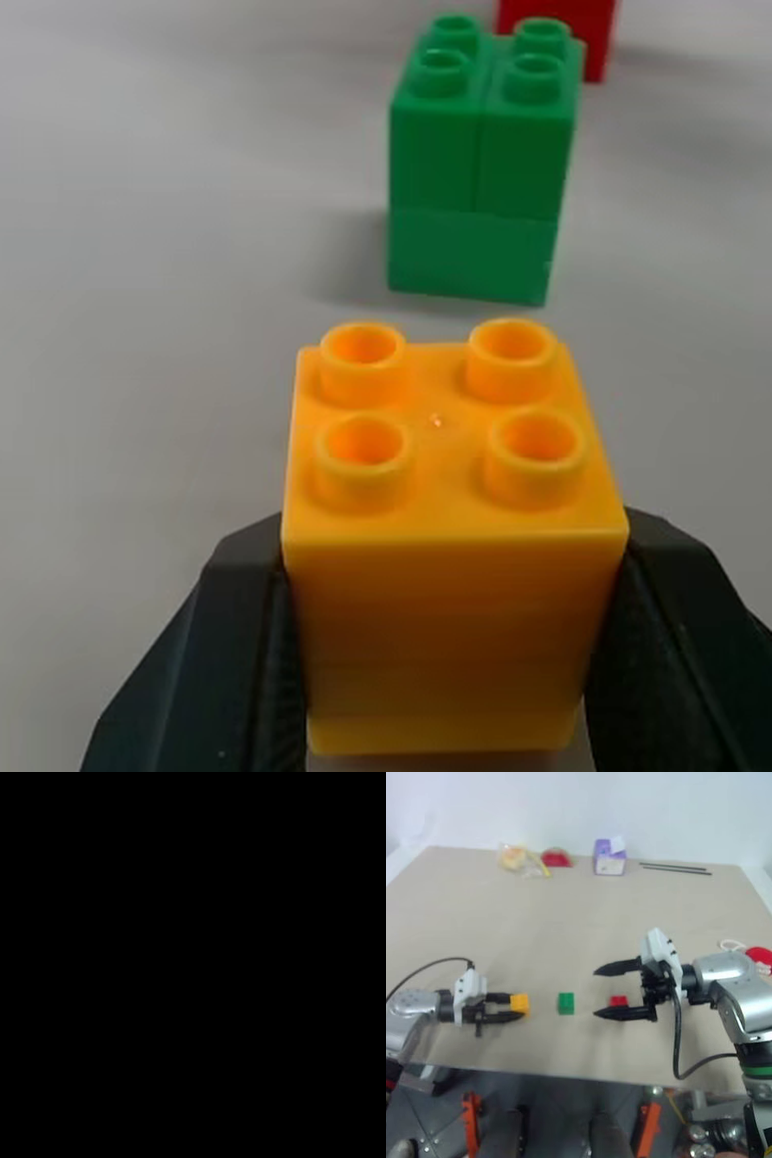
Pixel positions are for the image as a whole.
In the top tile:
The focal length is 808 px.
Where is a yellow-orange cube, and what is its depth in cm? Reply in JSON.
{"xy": [452, 536], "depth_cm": 7.5}
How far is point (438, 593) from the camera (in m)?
0.078
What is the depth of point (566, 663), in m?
0.086
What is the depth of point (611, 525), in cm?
7.5
